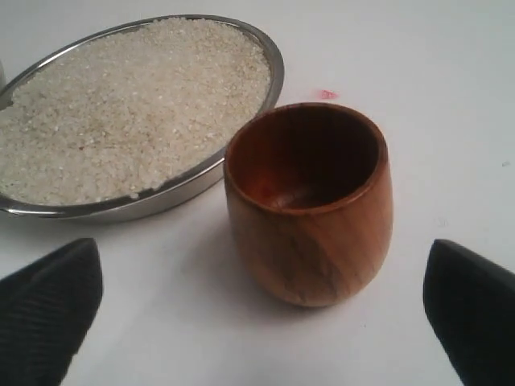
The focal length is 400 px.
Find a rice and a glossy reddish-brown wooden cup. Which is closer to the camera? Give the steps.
Rice: pixel (133, 108), depth: about 26.4 cm
Glossy reddish-brown wooden cup: pixel (306, 169), depth: about 20.7 cm
Depths: 20.7 < 26.4
Answer: glossy reddish-brown wooden cup
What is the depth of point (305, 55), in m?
0.357
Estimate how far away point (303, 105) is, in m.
0.183
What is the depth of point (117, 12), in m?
0.484
